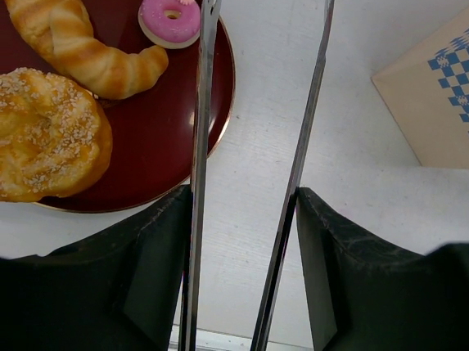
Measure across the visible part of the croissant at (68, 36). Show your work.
True span: about 6.8 cm
Edge pixels: (50, 64), (86, 9)
Span in the image = sqrt((86 - 50)^2 + (64 - 9)^2) = 66 px
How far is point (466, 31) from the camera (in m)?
0.35
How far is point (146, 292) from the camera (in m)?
0.09
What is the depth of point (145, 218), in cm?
10.3
